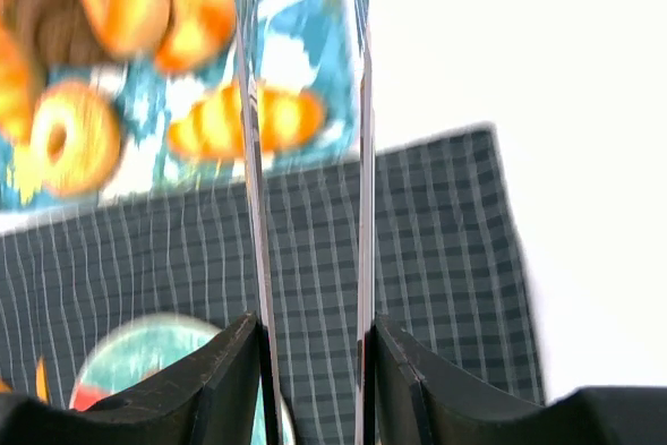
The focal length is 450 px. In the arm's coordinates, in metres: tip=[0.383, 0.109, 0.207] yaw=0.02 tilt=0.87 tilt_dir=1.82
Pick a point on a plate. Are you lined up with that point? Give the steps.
Plate: pixel (143, 345)
Going straight down, the gripper lands at: (388, 280)
Error right in the picture ≈ -0.209 m
Error up in the picture ≈ -0.058 m
Picture right, in the arm's axes = (cos(yaw), sin(yaw)) = (cos(0.02), sin(0.02)) = (1.000, 0.020)
Picture up, in the arm's axes = (-sin(yaw), cos(yaw)) = (-0.020, 1.000)
Move = error right · picture right + error up · picture up = -0.209 · (1.000, 0.020) + (-0.058) · (-0.020, 1.000) = (-0.208, -0.062) m
New position = tip + move = (0.383, 0.109) + (-0.208, -0.062) = (0.175, 0.047) m
Distance to move = √((-0.208)² + (-0.062)²) = 0.217 m
Lined up (within 0.02 m)? 0.217 ≥ 0.02, so no
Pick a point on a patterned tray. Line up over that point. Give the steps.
Patterned tray: pixel (307, 31)
Going straight down, the gripper lands at: (388, 280)
Error right in the picture ≈ -0.062 m
Error up in the picture ≈ 0.198 m
Picture right, in the arm's axes = (cos(yaw), sin(yaw)) = (cos(0.02), sin(0.02)) = (1.000, 0.020)
Picture up, in the arm's axes = (-sin(yaw), cos(yaw)) = (-0.020, 1.000)
Move = error right · picture right + error up · picture up = -0.062 · (1.000, 0.020) + 0.198 · (-0.020, 1.000) = (-0.066, 0.197) m
New position = tip + move = (0.383, 0.109) + (-0.066, 0.197) = (0.317, 0.306) m
Distance to move = √((-0.066)² + 0.197²) = 0.208 m
Lined up to begin with (within 0.02 m)? 0.208 ≥ 0.02, so no
